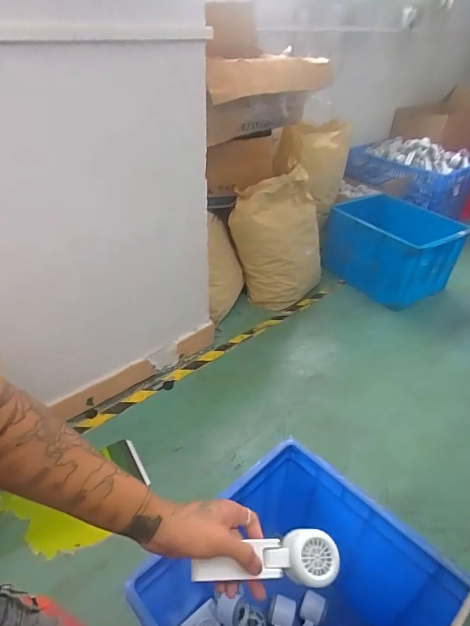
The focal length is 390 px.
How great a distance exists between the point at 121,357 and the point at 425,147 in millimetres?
2201

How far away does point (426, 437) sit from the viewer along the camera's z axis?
1.29 m

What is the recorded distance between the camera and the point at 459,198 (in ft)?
8.08

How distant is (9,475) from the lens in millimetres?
359

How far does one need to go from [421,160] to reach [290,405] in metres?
1.85

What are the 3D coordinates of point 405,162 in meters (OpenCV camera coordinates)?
(1.031, -0.906, 2.433)

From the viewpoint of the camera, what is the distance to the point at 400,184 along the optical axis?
2469mm

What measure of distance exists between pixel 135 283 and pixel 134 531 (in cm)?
103.7

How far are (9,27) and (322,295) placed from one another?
153.1 centimetres

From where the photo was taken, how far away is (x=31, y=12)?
0.71 m

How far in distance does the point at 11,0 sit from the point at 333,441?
1.31m

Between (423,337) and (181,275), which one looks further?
(423,337)

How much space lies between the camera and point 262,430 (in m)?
1.30

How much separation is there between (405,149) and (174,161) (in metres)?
1.93

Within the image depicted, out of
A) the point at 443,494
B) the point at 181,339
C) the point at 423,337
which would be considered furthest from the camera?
the point at 423,337

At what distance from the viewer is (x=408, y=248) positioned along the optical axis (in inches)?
72.66

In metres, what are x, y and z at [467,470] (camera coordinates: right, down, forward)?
(0.694, 0.471, 1.171)

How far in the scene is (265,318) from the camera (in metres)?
1.83

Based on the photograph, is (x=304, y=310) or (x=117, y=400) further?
(x=304, y=310)

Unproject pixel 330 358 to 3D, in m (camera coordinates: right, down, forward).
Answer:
(0.383, 0.184, 1.583)

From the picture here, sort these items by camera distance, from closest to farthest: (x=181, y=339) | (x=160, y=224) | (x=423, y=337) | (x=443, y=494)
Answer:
(x=443, y=494), (x=160, y=224), (x=181, y=339), (x=423, y=337)

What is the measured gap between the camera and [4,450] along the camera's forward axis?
0.35m

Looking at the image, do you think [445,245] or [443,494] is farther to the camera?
[445,245]
